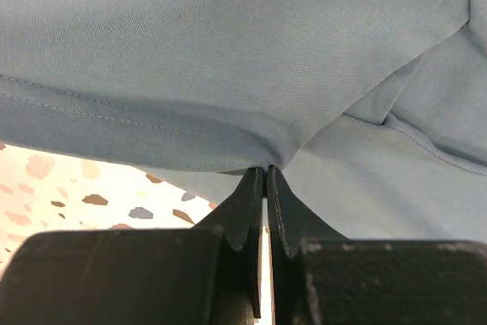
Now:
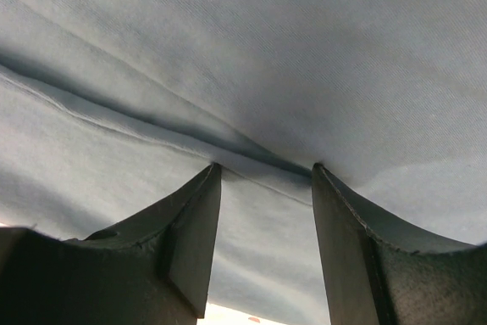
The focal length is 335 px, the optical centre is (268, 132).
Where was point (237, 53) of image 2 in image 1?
out of view
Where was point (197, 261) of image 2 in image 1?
on the gripper
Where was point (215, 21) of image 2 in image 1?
out of view
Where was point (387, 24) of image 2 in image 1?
out of view
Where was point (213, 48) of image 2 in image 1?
out of view
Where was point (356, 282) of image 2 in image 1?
on the gripper
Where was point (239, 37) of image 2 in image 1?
out of view
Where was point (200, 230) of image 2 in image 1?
on the gripper
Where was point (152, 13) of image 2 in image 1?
out of view
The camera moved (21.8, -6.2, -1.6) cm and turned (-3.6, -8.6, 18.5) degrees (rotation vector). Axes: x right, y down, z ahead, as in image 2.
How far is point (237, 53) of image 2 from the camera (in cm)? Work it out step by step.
In image 1: out of view, so can't triangulate
Depth by eye ≈ 12.1 cm
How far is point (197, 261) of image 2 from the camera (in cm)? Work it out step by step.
In image 1: it moves with the camera, so can't triangulate
Depth by eye ≈ 10.2 cm
